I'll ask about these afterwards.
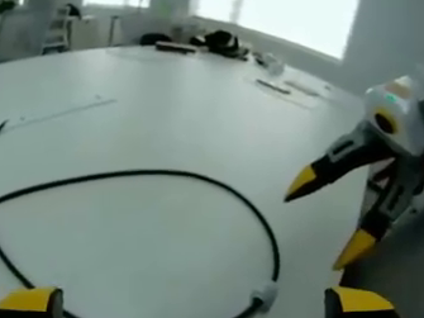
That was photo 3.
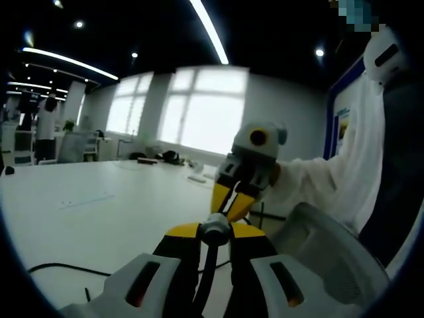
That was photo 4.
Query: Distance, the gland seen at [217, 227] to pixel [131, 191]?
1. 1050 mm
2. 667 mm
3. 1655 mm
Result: 2.
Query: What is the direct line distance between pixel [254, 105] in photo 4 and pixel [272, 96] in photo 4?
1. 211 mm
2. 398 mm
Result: 2.
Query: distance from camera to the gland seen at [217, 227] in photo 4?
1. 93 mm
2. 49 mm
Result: 1.
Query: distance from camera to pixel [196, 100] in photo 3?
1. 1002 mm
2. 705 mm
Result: 2.
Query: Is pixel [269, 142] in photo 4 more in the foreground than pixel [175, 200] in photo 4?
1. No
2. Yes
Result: 2.
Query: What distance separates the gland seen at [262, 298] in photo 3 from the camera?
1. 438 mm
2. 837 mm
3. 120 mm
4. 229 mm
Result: 4.
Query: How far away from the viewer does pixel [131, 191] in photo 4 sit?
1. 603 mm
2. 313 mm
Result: 1.
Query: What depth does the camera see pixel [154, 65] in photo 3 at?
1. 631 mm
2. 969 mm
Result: 2.
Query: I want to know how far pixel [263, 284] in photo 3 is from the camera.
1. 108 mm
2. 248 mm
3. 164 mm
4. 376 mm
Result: 2.
